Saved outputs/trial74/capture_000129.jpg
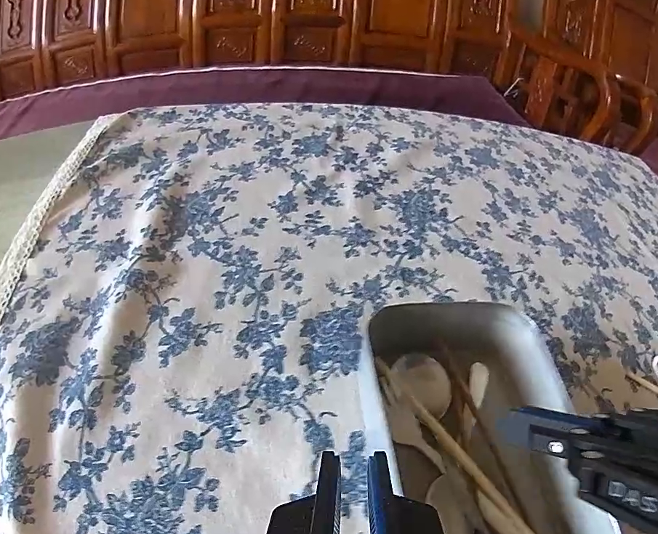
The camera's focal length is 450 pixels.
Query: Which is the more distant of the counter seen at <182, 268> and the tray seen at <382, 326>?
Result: the counter
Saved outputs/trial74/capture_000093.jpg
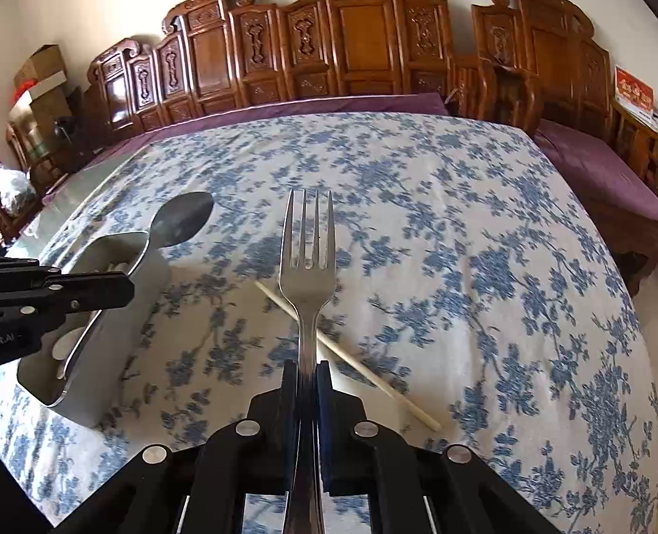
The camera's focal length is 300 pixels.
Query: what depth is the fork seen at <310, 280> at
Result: 14.2 cm
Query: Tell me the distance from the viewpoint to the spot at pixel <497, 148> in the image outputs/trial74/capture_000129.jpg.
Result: 61.8 cm
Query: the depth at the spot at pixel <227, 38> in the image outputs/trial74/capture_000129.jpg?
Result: 114.1 cm
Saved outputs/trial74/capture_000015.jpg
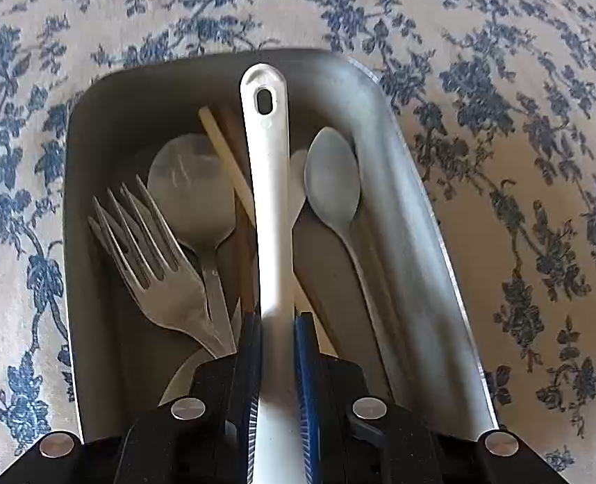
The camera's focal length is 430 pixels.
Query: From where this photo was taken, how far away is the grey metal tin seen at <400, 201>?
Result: 16.0 cm
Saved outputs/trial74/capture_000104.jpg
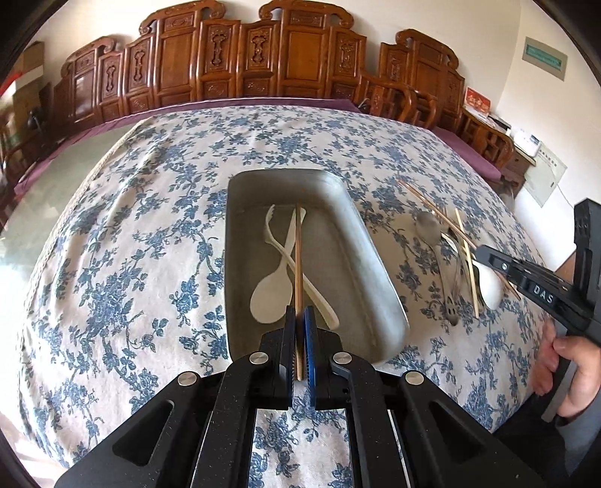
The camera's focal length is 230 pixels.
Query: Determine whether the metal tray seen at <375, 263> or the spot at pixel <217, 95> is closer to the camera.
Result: the metal tray seen at <375, 263>
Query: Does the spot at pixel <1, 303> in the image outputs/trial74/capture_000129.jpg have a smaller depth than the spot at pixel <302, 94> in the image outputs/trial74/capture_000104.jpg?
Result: yes
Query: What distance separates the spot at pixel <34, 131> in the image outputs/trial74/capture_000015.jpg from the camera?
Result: 18.9 cm
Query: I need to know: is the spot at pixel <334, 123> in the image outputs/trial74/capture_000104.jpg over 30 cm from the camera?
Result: yes
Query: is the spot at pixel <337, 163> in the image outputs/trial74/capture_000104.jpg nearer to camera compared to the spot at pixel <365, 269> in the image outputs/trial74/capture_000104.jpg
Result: no
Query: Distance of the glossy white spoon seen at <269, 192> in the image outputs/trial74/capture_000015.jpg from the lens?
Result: 13.2 cm
